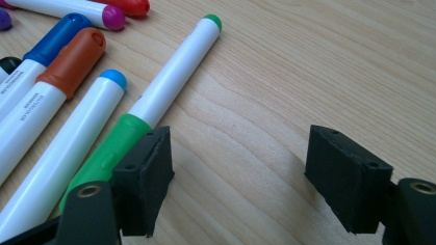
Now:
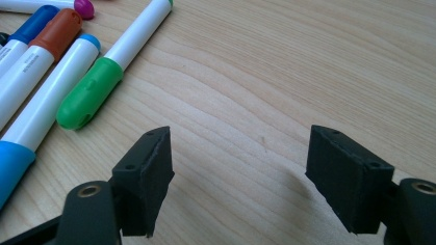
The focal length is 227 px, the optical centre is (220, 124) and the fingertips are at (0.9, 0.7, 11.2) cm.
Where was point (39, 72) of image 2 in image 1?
[44, 116]
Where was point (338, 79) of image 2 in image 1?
out of view
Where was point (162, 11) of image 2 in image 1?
[208, 41]
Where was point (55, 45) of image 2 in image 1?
[68, 80]
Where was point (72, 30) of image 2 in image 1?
[92, 58]
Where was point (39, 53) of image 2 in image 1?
[45, 92]
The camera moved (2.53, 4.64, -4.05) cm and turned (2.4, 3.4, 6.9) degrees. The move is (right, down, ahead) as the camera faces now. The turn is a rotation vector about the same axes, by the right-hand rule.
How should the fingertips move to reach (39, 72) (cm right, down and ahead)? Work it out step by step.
Match in image 1: (44, 116)
Lens distortion: small
Without the rotation = (44, 116) rotated by (-2.4, -3.4, -6.9) degrees = (22, 148)
Disparity in y = 148 − 72 = 76 px
Pixels from centre = 148 − 124 = 24 px
Depth = (focal length × move down − pixels from centre × move ahead) ÷ disparity = (227 × 4.64 − 24 × (-4.05)) ÷ 76 = (1053.28 − (-97.2)) ÷ 76 = 1150.48 ÷ 76 = 15.1 cm
Right of the camera ≈ -12.2 cm
Down from the camera ≈ -3.5 cm
Offset = (right, down, depth) − fingertips = (-12.2, -3.5, 15.1) − (0.9, 0.7, 11.2) = (-13.1, -4.2, 3.9) cm
Between the fingers? no
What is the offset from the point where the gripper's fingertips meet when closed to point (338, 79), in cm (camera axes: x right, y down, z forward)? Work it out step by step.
Match in image 1: out of view, so can't triangulate
Estimated depth ≈ 14.9 cm
Right of the camera = (x − centre x) × depth ÷ focal length = (338 − 220) × 14.9 ÷ 227 = 7.7 cm
Down from the camera = (y − centre y) × depth ÷ focal length = (79 − 124) × 14.9 ÷ 227 = -3.0 cm
Offset = (right, down, depth) − fingertips = (7.7, -3.0, 14.9) − (0.9, 0.7, 11.2) = (6.8, -3.7, 3.7) cm
Between the fingers? no
